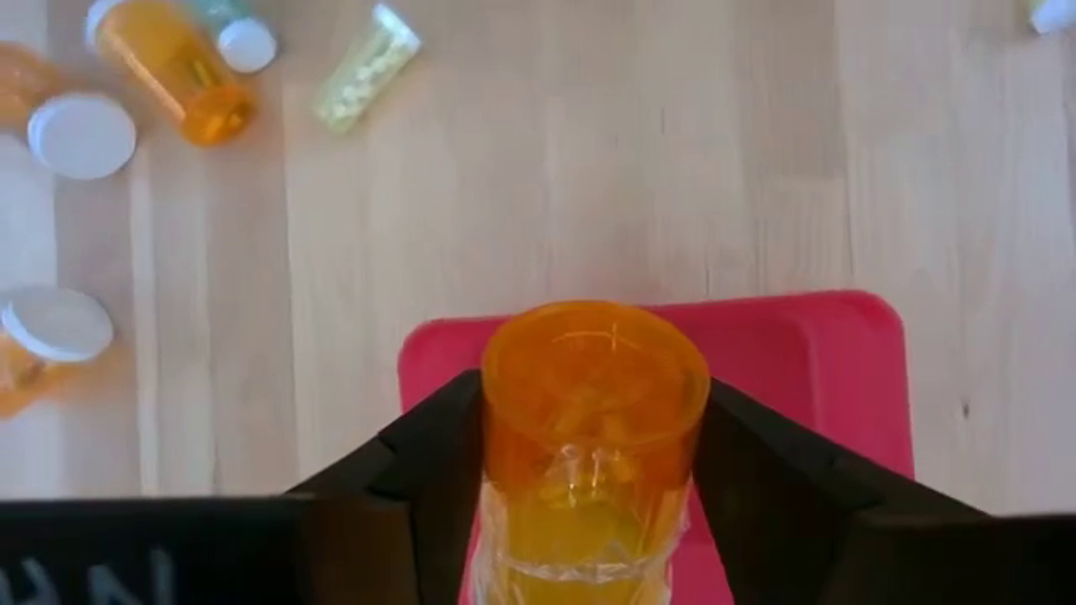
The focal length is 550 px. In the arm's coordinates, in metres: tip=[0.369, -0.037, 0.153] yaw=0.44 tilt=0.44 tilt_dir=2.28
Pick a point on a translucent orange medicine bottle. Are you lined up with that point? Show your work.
Translucent orange medicine bottle: pixel (592, 439)
Where the gripper would land: (593, 403)
Error right in the image ~ 0.001 m
Error up in the image ~ -0.004 m
Image right, in the arm's axes = (cos(yaw), sin(yaw)) = (cos(0.44), sin(0.44)) = (0.905, 0.426)
Image up, in the arm's axes = (-sin(yaw), cos(yaw)) = (-0.426, 0.905)
Move = error right * image right + error up * image up = 0.001 * (0.905, 0.426) + (-0.004) * (-0.426, 0.905) = (0.003, -0.003) m
Target = tip + move = (0.369, -0.037) + (0.003, -0.003) = (0.372, -0.040) m
Distance to move = sqrt(0.003**2 + (-0.003)**2) = 0.004 m
Lined up (within 0.02 m)? 0.004 < 0.02, so yes
